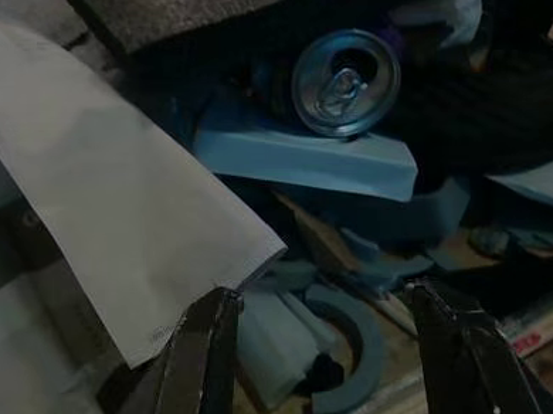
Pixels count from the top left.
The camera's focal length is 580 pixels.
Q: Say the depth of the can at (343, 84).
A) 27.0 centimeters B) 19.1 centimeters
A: A
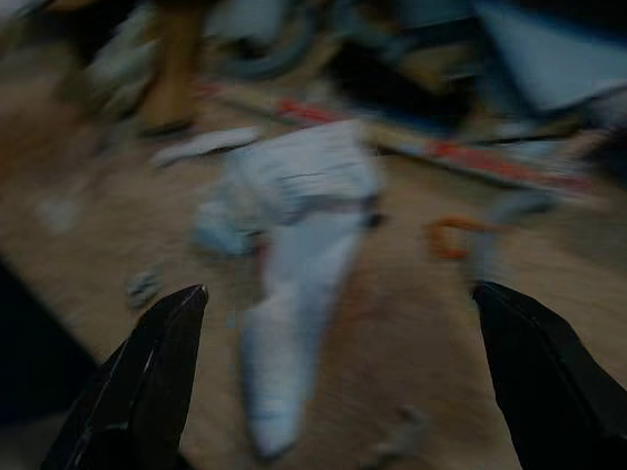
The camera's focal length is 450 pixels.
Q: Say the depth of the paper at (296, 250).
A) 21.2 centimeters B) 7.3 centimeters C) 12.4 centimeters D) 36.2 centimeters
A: A
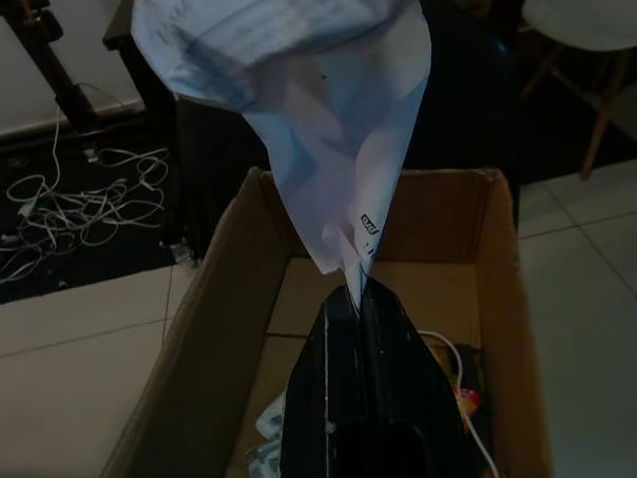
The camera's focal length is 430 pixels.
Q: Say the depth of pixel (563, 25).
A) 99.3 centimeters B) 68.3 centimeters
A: A
